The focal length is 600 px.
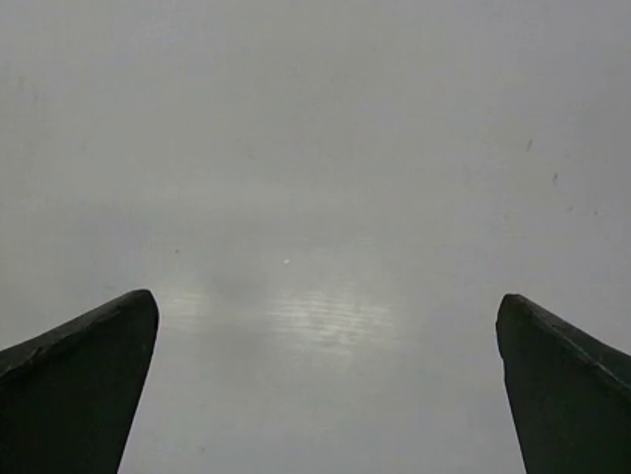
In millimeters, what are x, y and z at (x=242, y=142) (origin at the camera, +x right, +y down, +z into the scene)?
(-69, -90, 569)

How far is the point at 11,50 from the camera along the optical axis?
66.7cm

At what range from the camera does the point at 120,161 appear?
1.970 ft

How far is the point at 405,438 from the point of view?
1.566 feet

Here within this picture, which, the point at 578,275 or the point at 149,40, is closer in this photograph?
the point at 578,275

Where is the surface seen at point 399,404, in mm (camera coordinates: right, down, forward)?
(68, 137, 484)

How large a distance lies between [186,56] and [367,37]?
18.5 centimetres

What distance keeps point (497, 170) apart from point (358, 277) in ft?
0.491

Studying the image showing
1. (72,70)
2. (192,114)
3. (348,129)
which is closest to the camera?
(348,129)

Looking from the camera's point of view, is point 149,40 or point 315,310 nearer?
point 315,310

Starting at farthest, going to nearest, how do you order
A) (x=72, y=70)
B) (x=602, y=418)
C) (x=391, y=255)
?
(x=72, y=70) → (x=391, y=255) → (x=602, y=418)

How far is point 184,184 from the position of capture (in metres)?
0.576

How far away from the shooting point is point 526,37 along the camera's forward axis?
1.684ft

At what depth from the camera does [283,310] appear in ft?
1.724

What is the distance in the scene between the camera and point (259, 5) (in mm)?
594

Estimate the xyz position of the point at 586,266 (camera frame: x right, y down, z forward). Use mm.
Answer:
(216, 24, 466)

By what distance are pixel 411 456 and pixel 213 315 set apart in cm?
20.9

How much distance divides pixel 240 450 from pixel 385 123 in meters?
0.311

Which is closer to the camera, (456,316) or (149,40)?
(456,316)

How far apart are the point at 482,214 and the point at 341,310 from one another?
0.145 m

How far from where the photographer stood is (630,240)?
0.460m

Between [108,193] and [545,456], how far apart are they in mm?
553

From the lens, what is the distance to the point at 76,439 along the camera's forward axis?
11.4cm
